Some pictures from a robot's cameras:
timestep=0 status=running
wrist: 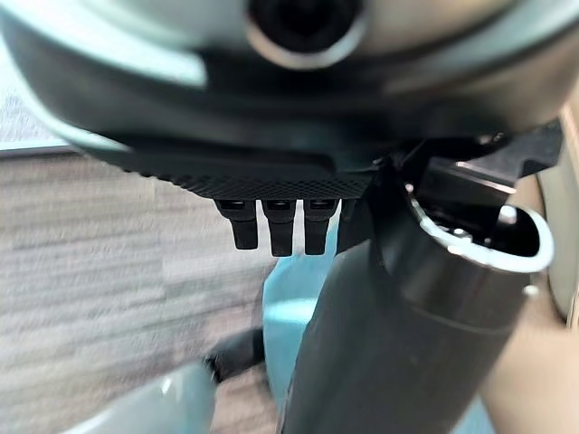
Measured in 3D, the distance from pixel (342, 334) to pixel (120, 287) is 617 millimeters.
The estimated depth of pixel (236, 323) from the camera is 588 millimeters.
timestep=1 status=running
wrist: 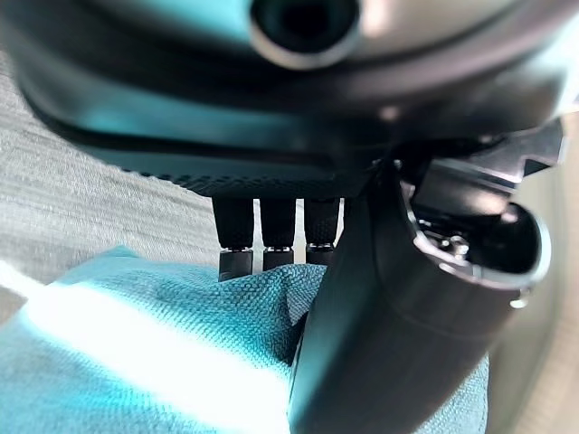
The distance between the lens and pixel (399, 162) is 68 millimeters.
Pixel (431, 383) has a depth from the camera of 71 millimeters.
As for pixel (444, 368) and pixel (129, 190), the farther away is pixel (129, 190).
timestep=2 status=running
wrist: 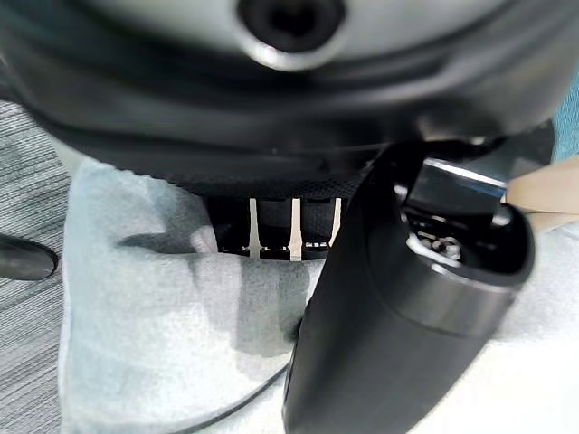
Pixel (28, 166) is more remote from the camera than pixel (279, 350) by 420 millimeters.
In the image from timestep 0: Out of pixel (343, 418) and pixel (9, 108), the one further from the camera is pixel (9, 108).
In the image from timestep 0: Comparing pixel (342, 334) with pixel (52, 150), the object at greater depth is pixel (52, 150).
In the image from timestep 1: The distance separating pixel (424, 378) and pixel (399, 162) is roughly 56 millimeters.
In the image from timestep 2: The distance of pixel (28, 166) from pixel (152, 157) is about 663 millimeters.
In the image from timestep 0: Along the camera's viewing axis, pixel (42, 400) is 497 millimeters out.
